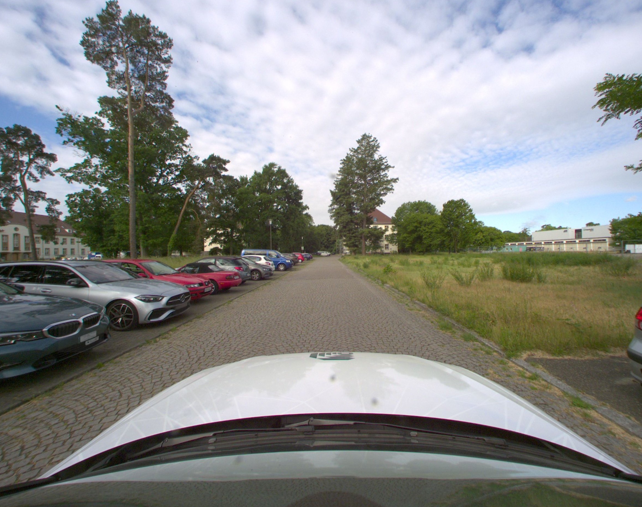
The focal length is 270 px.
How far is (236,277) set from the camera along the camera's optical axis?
11071mm

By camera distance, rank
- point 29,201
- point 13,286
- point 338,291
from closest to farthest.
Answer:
point 13,286 < point 338,291 < point 29,201

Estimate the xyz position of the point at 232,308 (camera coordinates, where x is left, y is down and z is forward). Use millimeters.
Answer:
(2538, 1576, 7806)

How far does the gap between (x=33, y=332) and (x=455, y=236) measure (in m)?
59.1

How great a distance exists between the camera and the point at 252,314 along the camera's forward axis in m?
6.99

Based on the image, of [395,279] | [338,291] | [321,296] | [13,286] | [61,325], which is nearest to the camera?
[61,325]

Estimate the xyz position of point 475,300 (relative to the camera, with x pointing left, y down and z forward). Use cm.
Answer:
(-396, 119, 669)

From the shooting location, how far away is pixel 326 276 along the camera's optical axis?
655 inches

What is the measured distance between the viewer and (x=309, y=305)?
756cm

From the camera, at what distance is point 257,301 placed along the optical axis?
28.6 feet

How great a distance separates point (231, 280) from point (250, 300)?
2.11 metres

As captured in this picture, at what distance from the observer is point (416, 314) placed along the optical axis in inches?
261

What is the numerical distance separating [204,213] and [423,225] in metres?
49.2

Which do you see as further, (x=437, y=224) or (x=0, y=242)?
(x=0, y=242)

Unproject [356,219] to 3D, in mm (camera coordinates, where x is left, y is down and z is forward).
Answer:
(-8742, -8018, 63554)

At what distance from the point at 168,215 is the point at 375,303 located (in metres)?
48.6

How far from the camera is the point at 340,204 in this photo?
66248mm

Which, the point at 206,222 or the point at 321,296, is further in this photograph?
the point at 206,222

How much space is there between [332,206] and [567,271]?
56018mm

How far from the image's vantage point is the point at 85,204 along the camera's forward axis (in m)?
60.0

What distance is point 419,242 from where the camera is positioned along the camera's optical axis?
68123 mm

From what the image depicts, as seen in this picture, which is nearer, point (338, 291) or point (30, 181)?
point (338, 291)

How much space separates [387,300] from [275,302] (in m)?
3.53
